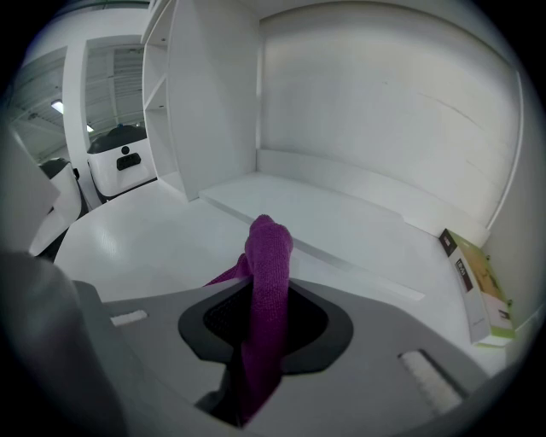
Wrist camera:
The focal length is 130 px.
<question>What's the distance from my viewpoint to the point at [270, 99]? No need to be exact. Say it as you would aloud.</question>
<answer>Twenty-eight centimetres</answer>
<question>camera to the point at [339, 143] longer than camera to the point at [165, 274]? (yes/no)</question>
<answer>Yes</answer>
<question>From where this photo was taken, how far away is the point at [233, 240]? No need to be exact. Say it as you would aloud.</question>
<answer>Seventeen centimetres</answer>
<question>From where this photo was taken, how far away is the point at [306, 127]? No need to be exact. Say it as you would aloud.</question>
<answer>Twenty-seven centimetres</answer>
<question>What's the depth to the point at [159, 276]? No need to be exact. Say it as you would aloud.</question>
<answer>Eleven centimetres</answer>
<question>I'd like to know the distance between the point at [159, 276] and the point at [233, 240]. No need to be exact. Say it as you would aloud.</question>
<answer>Ten centimetres</answer>
